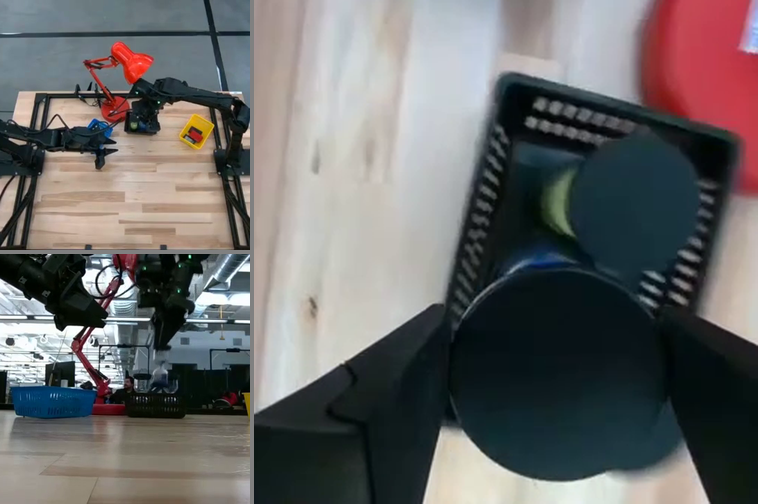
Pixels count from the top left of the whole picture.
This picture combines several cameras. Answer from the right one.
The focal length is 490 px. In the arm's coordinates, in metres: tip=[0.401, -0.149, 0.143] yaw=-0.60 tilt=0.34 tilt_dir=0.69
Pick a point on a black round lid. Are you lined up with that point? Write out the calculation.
Black round lid: at (553, 374)
Going straight down, the gripper lands at: (557, 326)
Offset right in the picture ≈ -0.003 m
Offset up in the picture ≈ -0.007 m
Picture right, in the arm's axes = (cos(yaw), sin(yaw)) = (cos(-0.60), sin(-0.60)) = (0.825, -0.565)
Picture up, in the arm's axes = (-sin(yaw), cos(yaw)) = (0.565, 0.825)
Move = offset right × picture right + offset up × picture up = -0.003 × (0.825, -0.565) + (-0.007) × (0.565, 0.825) = (-0.006, -0.004) m
New position = tip + move = (0.401, -0.149) + (-0.006, -0.004) = (0.395, -0.153) m
Distance to move = √((-0.006)² + (-0.004)²) = 0.007 m
Lined up (within 0.02 m)? 0.007 < 0.02, so yes
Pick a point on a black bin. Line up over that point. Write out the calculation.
Black bin: at (479, 228)
Going straight down, the gripper lands at: (557, 326)
Offset right in the picture ≈ -0.013 m
Offset up in the picture ≈ 0.023 m
Picture right, in the arm's axes = (cos(yaw), sin(yaw)) = (cos(-0.60), sin(-0.60)) = (0.825, -0.565)
Picture up, in the arm's axes = (-sin(yaw), cos(yaw)) = (0.565, 0.825)
Move = offset right × picture right + offset up × picture up = -0.013 × (0.825, -0.565) + 0.023 × (0.565, 0.825) = (0.002, 0.026) m
New position = tip + move = (0.401, -0.149) + (0.002, 0.026) = (0.403, -0.123) m
Distance to move = √(0.002² + 0.026²) = 0.026 m
Lined up before moving (within 0.02 m)? 0.026 ≥ 0.02, so no
